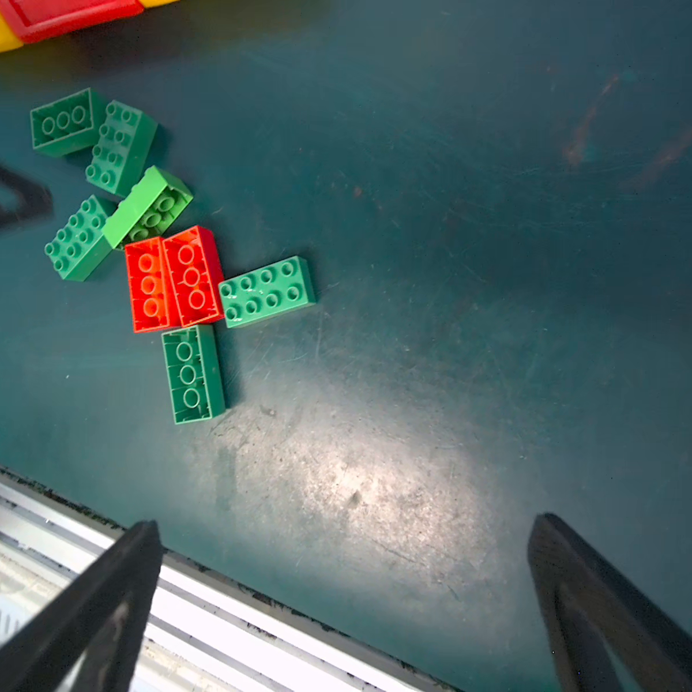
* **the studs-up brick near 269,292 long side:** 6.7 centimetres.
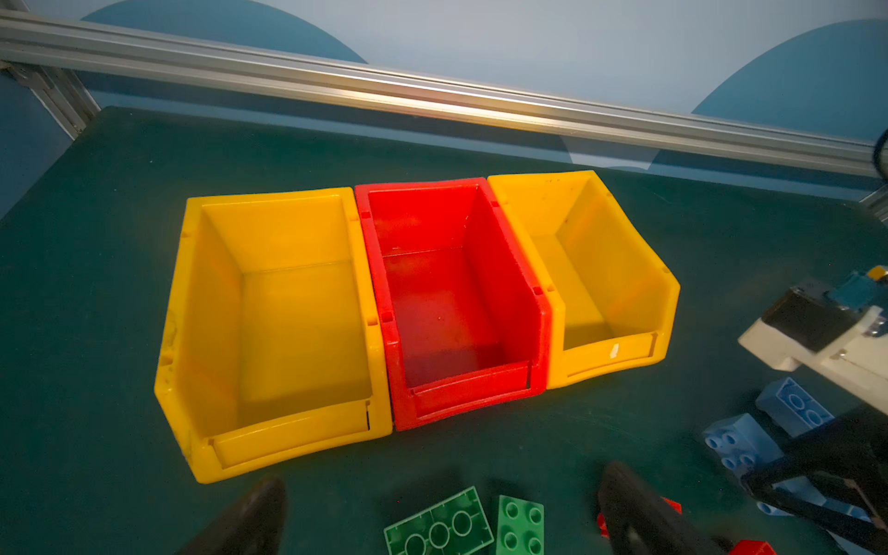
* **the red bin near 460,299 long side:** 17.6 centimetres.
